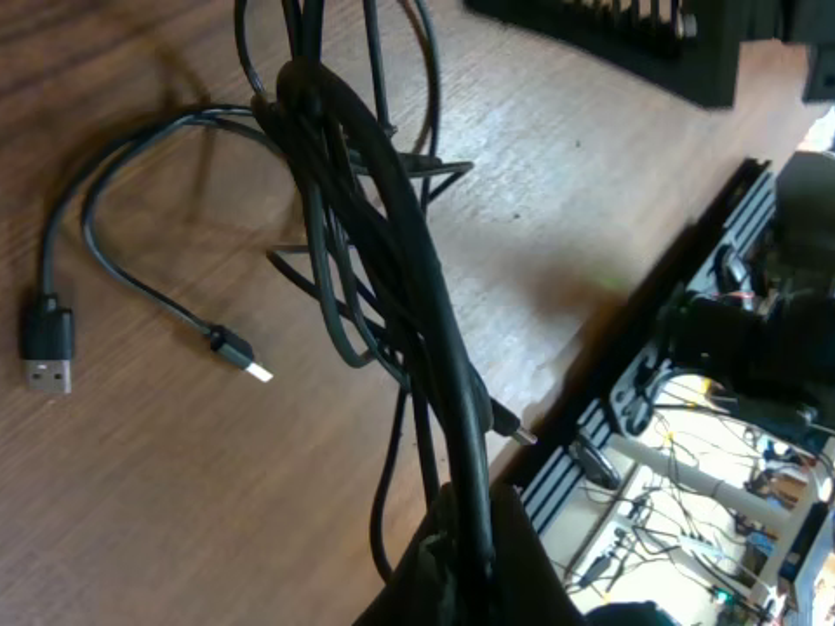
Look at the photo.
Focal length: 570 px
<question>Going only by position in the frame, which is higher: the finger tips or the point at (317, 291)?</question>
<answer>the point at (317, 291)</answer>
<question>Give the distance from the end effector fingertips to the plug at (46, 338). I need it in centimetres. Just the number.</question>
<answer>17.9</answer>
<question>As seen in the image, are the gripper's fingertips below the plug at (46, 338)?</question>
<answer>yes</answer>
